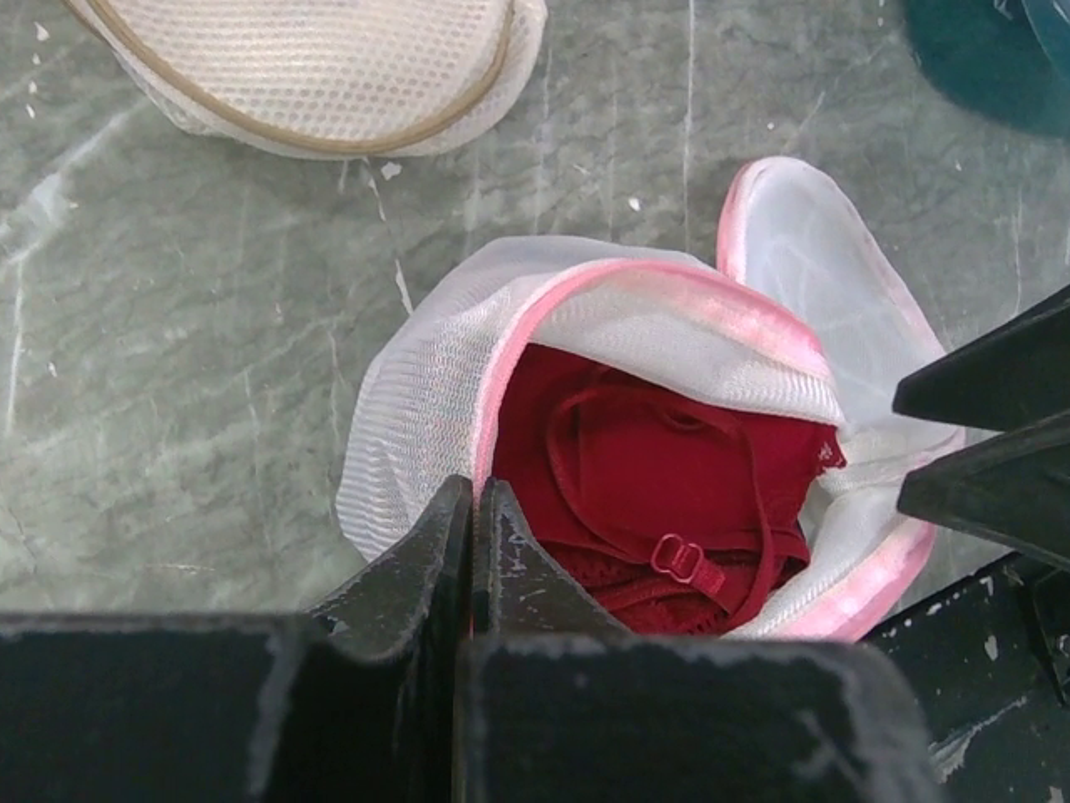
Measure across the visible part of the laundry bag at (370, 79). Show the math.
Physical size: about 15.1 cm
Endpoints: (134, 79), (527, 79)
Size in the image = 527 - 134 = 393 px
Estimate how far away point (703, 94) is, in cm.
35.4
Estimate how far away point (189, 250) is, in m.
0.259
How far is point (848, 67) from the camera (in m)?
0.393
